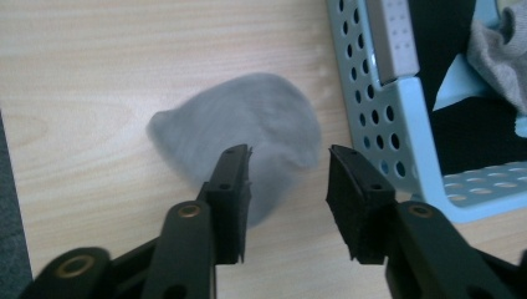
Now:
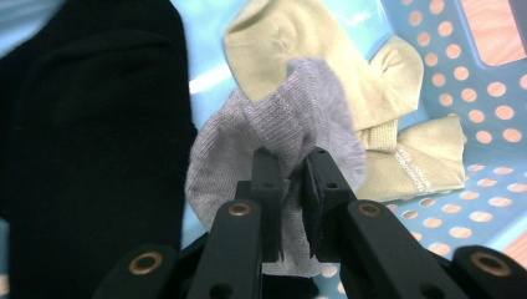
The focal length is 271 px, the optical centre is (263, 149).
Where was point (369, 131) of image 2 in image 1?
out of view
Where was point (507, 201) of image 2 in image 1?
out of view
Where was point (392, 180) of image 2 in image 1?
out of view
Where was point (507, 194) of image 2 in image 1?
out of view
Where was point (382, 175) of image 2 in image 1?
out of view
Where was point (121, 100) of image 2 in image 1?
out of view
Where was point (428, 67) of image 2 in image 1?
out of view
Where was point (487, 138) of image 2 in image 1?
out of view
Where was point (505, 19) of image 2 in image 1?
out of view
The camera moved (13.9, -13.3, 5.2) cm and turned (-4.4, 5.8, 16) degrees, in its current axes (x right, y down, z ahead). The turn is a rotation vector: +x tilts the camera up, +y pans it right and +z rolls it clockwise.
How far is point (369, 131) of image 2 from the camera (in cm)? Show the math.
Same point in image 1: out of view, so can't triangulate
Estimated depth ≈ 17.6 cm
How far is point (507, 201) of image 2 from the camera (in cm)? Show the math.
Same point in image 1: out of view, so can't triangulate
Estimated depth ≈ 13.7 cm
